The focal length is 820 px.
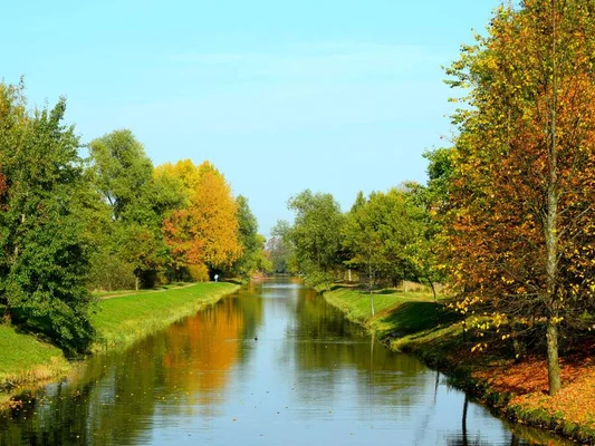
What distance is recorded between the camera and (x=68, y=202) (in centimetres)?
4586

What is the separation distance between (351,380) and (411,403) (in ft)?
20.7

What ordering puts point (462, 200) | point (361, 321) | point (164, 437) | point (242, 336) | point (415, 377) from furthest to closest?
1. point (361, 321)
2. point (242, 336)
3. point (415, 377)
4. point (462, 200)
5. point (164, 437)

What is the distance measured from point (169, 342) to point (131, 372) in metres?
14.5

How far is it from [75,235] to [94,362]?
7520 mm

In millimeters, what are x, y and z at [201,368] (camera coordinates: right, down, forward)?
(-5262, 7986, 44987)

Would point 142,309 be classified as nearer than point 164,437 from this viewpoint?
No

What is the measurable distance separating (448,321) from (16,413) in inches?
1238

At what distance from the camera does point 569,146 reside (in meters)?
30.3

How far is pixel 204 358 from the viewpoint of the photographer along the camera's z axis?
49.3m

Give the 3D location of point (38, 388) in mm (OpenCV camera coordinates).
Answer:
(-11690, 7483, 37071)

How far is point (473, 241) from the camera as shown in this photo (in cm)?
3229

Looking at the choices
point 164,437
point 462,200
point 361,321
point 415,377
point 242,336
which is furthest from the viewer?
point 361,321

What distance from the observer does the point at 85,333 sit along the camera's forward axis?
49.8m

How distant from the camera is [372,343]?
57.7 m

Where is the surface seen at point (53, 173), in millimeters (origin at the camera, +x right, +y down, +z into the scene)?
(-14117, -2868, 47424)

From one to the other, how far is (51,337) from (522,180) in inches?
1127

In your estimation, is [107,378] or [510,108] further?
[107,378]

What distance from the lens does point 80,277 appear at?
44.5 meters

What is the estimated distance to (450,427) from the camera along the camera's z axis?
30.4 meters

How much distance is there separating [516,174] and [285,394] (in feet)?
48.8

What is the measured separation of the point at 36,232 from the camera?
4252 centimetres

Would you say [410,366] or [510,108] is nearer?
[510,108]
